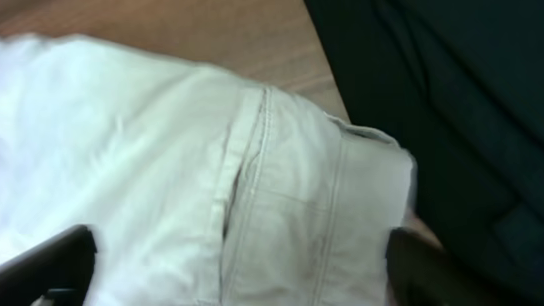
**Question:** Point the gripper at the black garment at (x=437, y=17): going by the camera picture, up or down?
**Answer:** up

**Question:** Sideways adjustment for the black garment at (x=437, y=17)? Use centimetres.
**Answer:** right by 12.2 cm

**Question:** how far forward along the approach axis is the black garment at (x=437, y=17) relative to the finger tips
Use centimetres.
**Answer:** about 14.0 cm

